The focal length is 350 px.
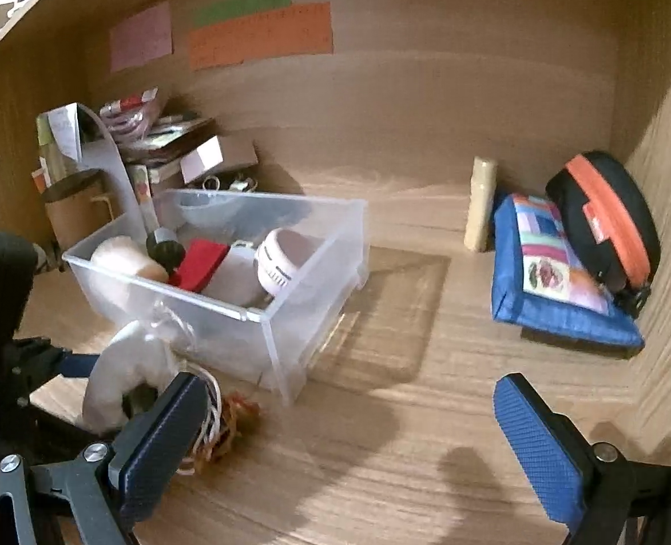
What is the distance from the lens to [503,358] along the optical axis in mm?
223

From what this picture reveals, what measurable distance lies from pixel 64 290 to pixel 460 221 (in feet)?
1.549

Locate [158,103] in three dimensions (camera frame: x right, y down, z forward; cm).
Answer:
(-22.3, -21.3, 36.7)

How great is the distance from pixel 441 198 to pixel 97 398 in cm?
35.6

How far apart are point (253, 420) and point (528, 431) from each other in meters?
0.163

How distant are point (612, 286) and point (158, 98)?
50.3 cm

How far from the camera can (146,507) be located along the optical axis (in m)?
0.061

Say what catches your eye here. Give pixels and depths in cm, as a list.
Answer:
- blue patchwork pouch [554, 266]: 20.9 cm
- cream bottle [479, 202]: 30.8 cm
- bin [265, 315]: 16.9 cm
- orange tassel [234, 415]: 18.1 cm

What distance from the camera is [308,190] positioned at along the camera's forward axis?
417mm

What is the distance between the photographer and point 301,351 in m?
0.208

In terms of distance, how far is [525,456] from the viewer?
0.077 m

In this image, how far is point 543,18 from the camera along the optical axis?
222 mm

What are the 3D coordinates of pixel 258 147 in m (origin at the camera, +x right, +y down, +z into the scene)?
(-0.096, -0.153, 0.409)

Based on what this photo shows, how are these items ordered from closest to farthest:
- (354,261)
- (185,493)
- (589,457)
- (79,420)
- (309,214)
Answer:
(589,457)
(185,493)
(79,420)
(354,261)
(309,214)

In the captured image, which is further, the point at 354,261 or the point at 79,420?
the point at 354,261

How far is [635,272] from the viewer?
0.168 m

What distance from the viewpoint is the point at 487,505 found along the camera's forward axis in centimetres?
14.0
